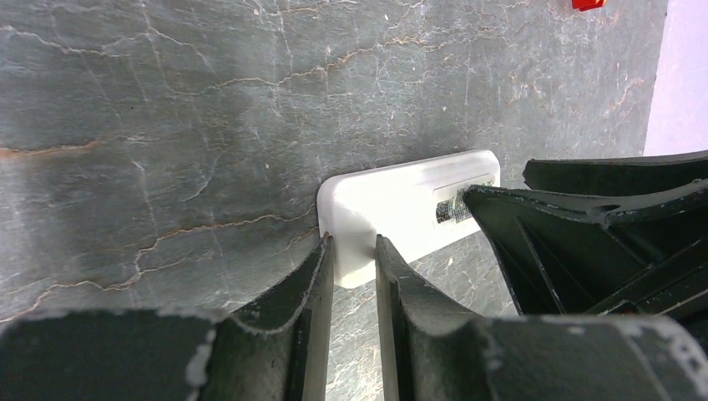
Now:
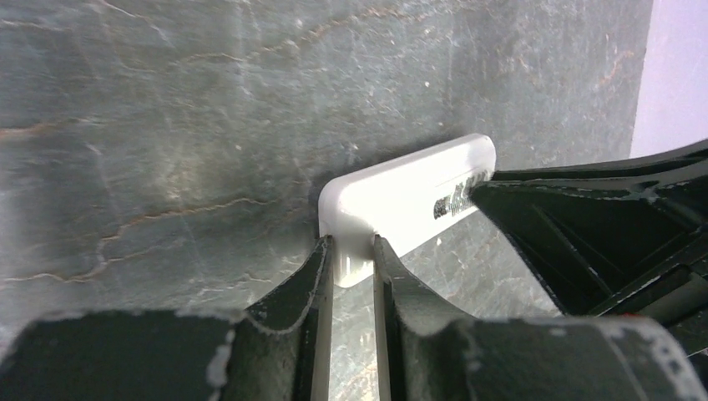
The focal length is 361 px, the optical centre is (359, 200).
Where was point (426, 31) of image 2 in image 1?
[445, 58]
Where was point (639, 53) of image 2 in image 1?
[649, 80]
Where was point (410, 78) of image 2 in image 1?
[429, 102]
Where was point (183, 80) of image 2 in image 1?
[221, 102]
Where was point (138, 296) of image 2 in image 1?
[168, 306]
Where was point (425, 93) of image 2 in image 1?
[442, 117]
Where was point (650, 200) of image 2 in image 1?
moved
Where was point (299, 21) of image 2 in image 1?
[328, 48]
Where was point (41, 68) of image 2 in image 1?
[98, 91]
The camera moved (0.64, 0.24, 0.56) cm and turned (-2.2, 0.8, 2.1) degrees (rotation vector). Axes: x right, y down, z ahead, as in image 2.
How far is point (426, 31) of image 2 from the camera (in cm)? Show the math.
Same point in image 1: (445, 58)
Lens distortion: small
Corrected for the turn = (445, 58) rotated by (2.2, -0.8, -2.1) degrees = (435, 39)
Disparity in x = 435 - 426 = 9 px, too small to triangulate
Estimated depth ≈ 19.4 cm
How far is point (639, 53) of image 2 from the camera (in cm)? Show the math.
Same point in image 1: (649, 80)
Lens distortion: small
Corrected for the turn = (649, 80) rotated by (2.2, -0.8, -2.1) degrees = (640, 55)
Disparity in y = 55 - 53 = 2 px, too small to triangulate
Estimated depth ≈ 55.4 cm
